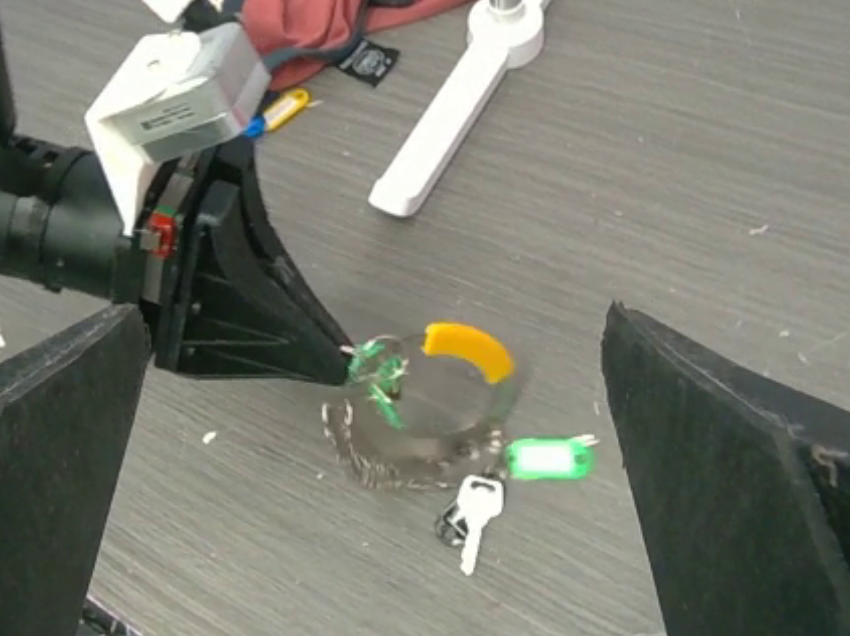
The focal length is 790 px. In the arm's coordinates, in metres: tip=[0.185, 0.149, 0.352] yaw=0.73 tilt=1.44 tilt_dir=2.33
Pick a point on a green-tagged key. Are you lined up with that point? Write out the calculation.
Green-tagged key: pixel (534, 457)
Spot straight below the gripper: (493, 591)
Error right in the picture ≈ 0.029 m
Error up in the picture ≈ 0.072 m
Picture right, in the arm's axes = (cos(yaw), sin(yaw)) = (cos(0.73), sin(0.73)) = (0.745, 0.667)
Picture up, in the arm's axes = (-sin(yaw), cos(yaw)) = (-0.667, 0.745)
Move = error right × picture right + error up × picture up = 0.029 × (0.745, 0.667) + 0.072 × (-0.667, 0.745) = (-0.026, 0.073) m
New position = tip + move = (0.185, 0.149) + (-0.026, 0.073) = (0.159, 0.222) m
Distance to move = √((-0.026)² + 0.073²) = 0.077 m
Lined up (within 0.02 m)? 0.077 ≥ 0.02, so no
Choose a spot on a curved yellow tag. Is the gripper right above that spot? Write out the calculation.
Curved yellow tag: pixel (454, 341)
Spot straight below the gripper: (493, 591)
Error right in the picture ≈ -0.012 m
Error up in the picture ≈ 0.138 m
Picture right, in the arm's axes = (cos(yaw), sin(yaw)) = (cos(0.73), sin(0.73)) = (0.745, 0.667)
Picture up, in the arm's axes = (-sin(yaw), cos(yaw)) = (-0.667, 0.745)
Move = error right × picture right + error up × picture up = -0.012 × (0.745, 0.667) + 0.138 × (-0.667, 0.745) = (-0.101, 0.095) m
New position = tip + move = (0.185, 0.149) + (-0.101, 0.095) = (0.084, 0.244) m
Distance to move = √((-0.101)² + 0.095²) = 0.139 m
Lined up (within 0.02 m)? 0.139 ≥ 0.02, so no
